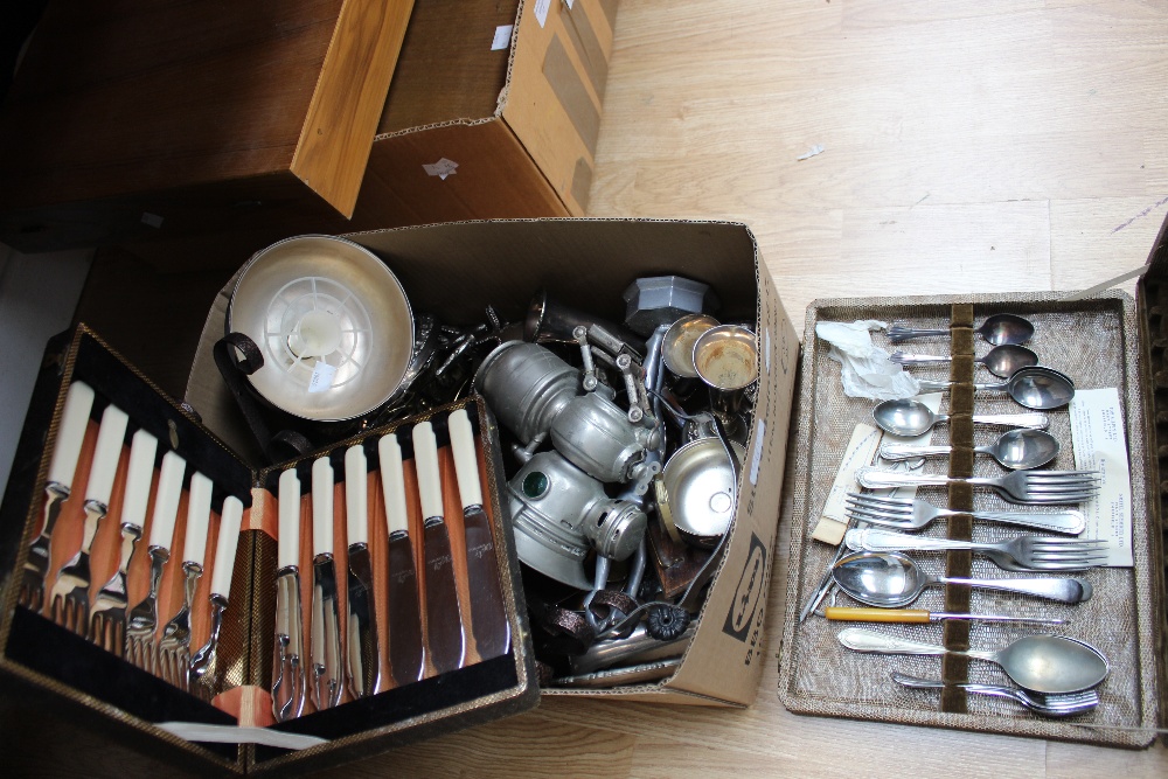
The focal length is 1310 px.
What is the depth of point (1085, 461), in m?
1.020
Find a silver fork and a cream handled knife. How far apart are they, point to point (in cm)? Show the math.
Silver fork: pixel (996, 551), depth ≈ 101.1 cm
Cream handled knife: pixel (324, 593), depth ≈ 100.3 cm
Offset in the image plane ≈ 51.9 cm
Depth offset = 101.1 - 100.3 = 0.8 cm
Straight-line distance = sqrt(offset in the image plane^2 + depth offset^2) = sqrt(51.9^2 + 0.8^2) = 51.9 cm
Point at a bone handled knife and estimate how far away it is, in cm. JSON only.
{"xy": [289, 606], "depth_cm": 100.7}
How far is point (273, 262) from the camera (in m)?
1.121
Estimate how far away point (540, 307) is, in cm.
115.5
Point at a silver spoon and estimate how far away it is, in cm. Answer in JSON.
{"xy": [1013, 658], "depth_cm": 97.6}
